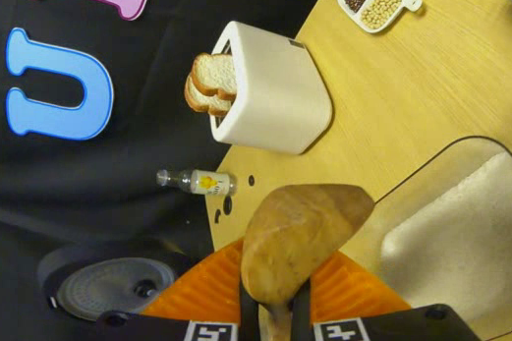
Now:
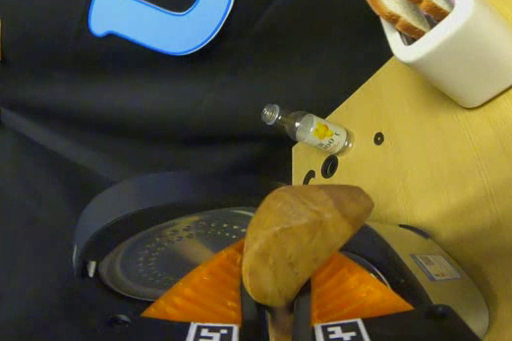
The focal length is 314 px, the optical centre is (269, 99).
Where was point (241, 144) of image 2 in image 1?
[163, 196]
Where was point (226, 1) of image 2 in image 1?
[107, 93]
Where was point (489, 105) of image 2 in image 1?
[311, 150]
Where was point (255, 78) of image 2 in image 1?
[151, 146]
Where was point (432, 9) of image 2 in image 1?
[226, 96]
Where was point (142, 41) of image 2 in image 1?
[55, 134]
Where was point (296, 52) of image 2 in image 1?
[174, 119]
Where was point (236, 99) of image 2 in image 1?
[142, 165]
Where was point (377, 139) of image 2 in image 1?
[251, 180]
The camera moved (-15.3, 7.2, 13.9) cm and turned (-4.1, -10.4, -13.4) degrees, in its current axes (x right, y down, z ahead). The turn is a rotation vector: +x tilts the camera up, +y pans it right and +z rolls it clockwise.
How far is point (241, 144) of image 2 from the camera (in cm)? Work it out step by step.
Match in image 1: (163, 196)
Lens distortion: too large to triangulate
Depth by eye ≈ 84.0 cm
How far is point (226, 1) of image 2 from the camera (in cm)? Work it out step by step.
Match in image 1: (107, 93)
Lens distortion: too large to triangulate
Depth by eye ≈ 58.3 cm
